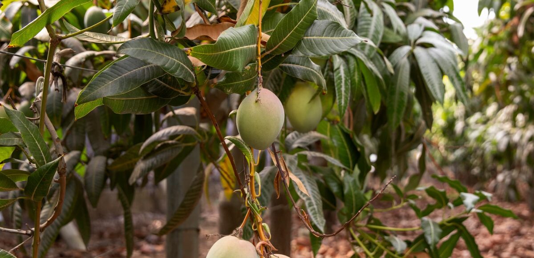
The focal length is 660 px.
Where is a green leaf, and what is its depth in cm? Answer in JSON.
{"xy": [118, 79], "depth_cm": 110.9}
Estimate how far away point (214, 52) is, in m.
1.052
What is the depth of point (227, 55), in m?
1.068
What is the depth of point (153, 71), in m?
1.164
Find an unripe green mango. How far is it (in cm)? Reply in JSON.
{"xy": [260, 118], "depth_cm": 110.0}
